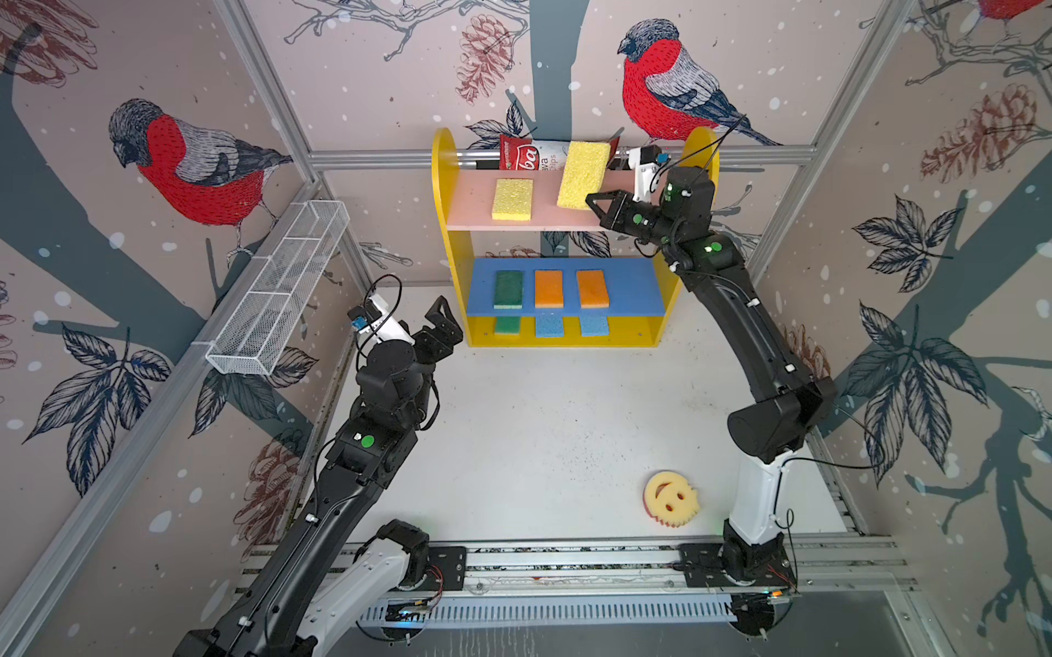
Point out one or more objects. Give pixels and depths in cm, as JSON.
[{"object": "orange sponge", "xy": [593, 290], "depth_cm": 99.2}, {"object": "dark green sponge", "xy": [508, 287], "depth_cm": 100.6}, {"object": "pale yellow sponge", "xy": [549, 283], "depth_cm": 101.8}, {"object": "white wire mesh basket", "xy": [296, 264], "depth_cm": 84.4}]
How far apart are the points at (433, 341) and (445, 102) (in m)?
0.590
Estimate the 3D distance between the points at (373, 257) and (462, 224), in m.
0.553
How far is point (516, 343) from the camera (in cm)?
107.6
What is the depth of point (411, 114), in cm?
89.9
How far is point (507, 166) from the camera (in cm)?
90.1
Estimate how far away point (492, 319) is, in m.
1.117
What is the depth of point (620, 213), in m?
0.652
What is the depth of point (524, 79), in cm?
85.2
